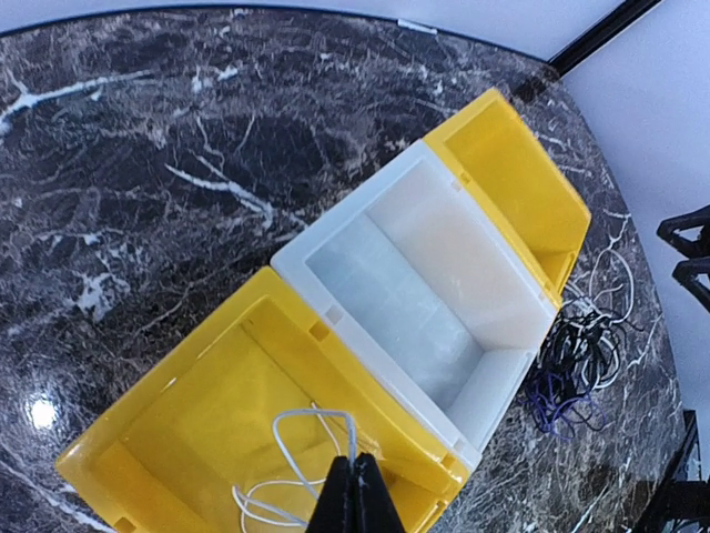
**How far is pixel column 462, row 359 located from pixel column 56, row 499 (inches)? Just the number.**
11.4

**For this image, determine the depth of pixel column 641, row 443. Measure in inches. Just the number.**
14.3

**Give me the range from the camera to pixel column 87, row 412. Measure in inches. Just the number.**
6.5

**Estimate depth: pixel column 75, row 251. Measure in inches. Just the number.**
7.4

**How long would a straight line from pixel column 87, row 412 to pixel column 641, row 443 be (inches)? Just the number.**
23.4

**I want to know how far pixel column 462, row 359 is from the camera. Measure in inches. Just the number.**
10.8

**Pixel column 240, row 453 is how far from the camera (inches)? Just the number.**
7.6

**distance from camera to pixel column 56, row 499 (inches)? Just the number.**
5.6

